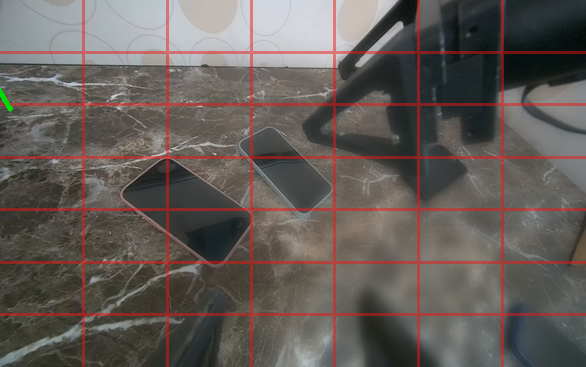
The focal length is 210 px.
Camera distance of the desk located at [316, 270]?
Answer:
25.0 centimetres
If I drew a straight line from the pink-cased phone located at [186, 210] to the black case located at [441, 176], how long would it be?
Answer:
43.0 centimetres
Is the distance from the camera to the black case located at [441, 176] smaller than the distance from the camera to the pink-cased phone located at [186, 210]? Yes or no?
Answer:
no
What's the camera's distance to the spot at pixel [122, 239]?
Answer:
22.7 centimetres
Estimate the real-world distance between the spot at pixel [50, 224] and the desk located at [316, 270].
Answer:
29.8 centimetres
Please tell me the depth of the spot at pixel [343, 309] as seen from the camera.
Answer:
23.2 centimetres
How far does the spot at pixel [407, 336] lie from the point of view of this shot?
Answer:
6.6 centimetres
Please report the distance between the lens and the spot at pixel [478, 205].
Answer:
36.3 centimetres
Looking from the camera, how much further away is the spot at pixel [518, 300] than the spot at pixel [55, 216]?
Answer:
5.5 centimetres
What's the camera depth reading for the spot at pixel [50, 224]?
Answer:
22.1 centimetres
